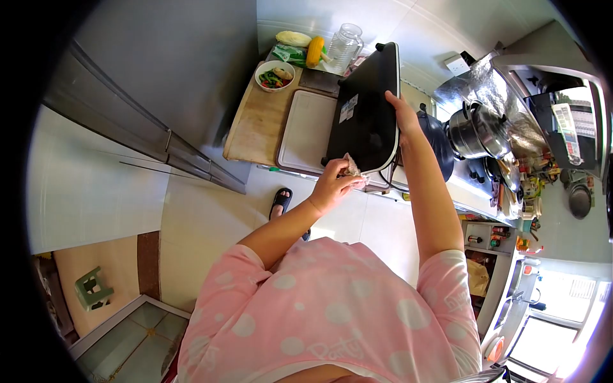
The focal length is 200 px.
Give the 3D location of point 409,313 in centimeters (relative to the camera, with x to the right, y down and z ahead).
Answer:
(11.7, 15.9, 21.8)

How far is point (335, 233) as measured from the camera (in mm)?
1627

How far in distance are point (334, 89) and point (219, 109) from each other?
1.430ft

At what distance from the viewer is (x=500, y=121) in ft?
1.685

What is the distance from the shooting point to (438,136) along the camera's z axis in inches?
27.01

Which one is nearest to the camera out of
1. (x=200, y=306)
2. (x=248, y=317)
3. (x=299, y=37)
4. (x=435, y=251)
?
(x=248, y=317)

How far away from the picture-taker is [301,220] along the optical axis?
0.441 m

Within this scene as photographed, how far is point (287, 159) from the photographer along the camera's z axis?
590 millimetres

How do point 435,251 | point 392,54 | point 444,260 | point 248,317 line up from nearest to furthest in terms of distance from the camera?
point 248,317
point 444,260
point 435,251
point 392,54

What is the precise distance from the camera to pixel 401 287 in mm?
263

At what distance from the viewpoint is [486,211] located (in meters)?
0.900

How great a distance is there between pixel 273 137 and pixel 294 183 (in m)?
0.755

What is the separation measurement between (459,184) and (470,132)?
32.3 centimetres

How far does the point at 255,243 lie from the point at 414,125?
404 millimetres

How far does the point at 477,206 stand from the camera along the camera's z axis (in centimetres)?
91.7

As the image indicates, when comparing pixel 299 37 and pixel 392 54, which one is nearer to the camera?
pixel 392 54

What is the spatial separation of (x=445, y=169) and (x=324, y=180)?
0.558 m

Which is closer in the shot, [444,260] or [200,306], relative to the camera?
[200,306]

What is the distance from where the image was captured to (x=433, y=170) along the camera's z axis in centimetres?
31.6

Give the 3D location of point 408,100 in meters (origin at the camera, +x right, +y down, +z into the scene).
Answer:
(0.401, -0.465, 0.786)

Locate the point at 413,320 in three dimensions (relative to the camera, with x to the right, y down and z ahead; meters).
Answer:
(0.120, 0.165, 0.207)

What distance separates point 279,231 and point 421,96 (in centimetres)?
91.1

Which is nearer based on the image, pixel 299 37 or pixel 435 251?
pixel 435 251
